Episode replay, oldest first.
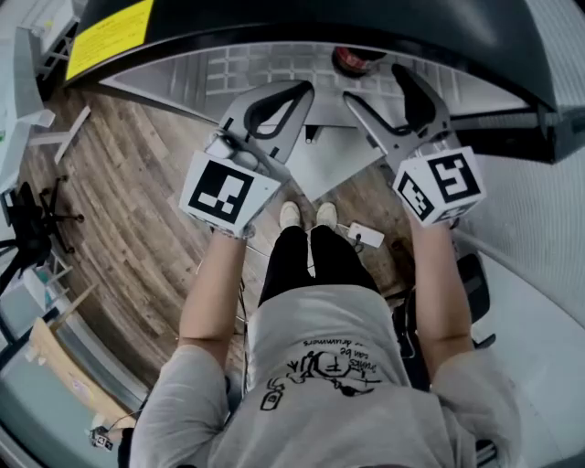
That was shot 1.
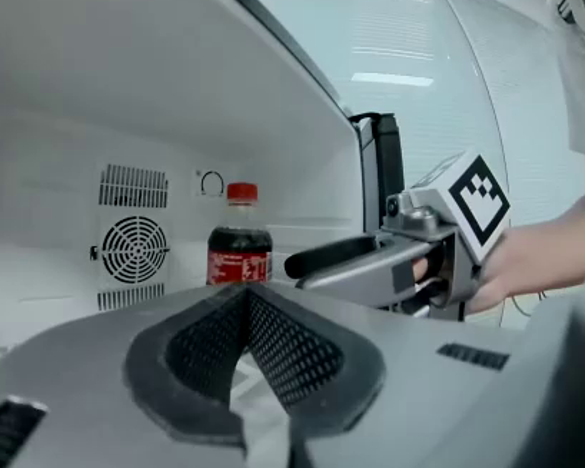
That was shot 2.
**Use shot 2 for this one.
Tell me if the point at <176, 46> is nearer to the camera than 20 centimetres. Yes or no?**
yes

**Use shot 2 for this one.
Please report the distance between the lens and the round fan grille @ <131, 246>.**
approximately 20.6 centimetres

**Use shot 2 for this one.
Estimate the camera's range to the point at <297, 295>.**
approximately 10.6 centimetres

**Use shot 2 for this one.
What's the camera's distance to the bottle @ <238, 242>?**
approximately 18.6 centimetres

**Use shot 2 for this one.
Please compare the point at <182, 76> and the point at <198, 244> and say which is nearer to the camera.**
the point at <182, 76>

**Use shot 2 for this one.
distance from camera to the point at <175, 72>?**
approximately 10.4 centimetres

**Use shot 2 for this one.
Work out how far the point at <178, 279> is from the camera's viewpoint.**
approximately 27.3 centimetres

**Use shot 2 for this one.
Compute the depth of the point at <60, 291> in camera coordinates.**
approximately 14.8 centimetres

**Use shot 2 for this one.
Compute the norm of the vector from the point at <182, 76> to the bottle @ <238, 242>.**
approximately 14.1 centimetres

